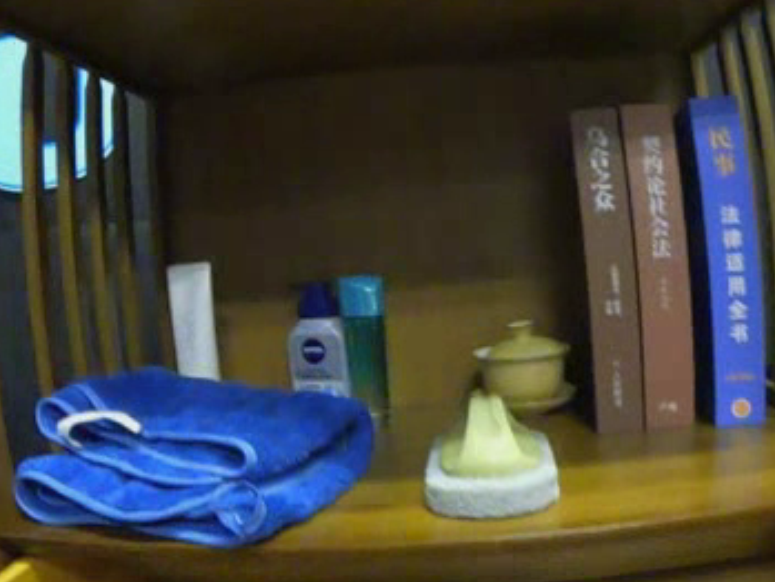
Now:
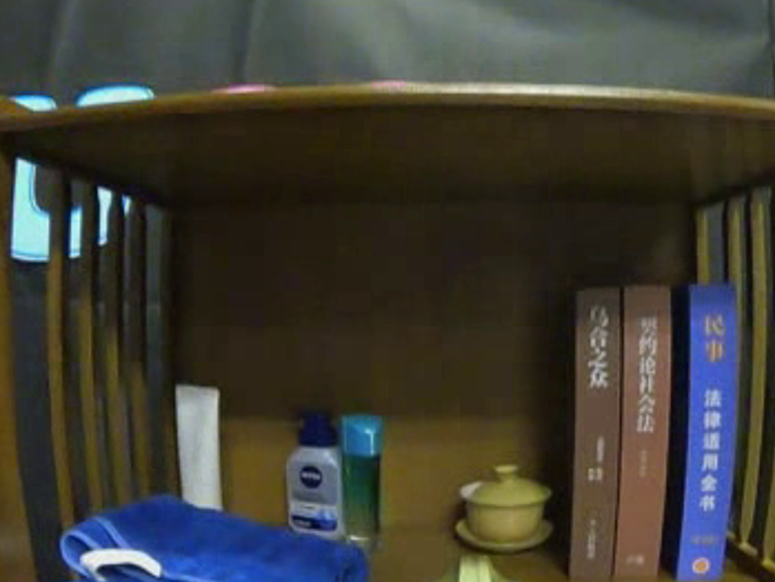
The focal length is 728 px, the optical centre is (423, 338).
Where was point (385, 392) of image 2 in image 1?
[386, 261]
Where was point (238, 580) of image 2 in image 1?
[224, 430]
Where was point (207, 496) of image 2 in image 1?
[202, 371]
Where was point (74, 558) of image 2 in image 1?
[49, 427]
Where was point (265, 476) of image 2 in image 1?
[266, 357]
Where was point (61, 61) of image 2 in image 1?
hidden
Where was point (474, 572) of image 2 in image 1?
[485, 405]
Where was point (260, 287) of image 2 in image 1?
[249, 167]
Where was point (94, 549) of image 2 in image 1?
[70, 414]
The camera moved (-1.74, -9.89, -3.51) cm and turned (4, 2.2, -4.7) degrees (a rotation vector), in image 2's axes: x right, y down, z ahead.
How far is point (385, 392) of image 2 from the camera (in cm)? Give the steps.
Same point in image 1: (386, 261)
Lens distortion: too large to triangulate
Depth ≈ 71.5 cm
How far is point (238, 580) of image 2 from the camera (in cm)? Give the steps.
Same point in image 1: (224, 430)
Lens distortion: too large to triangulate
Depth ≈ 42.8 cm
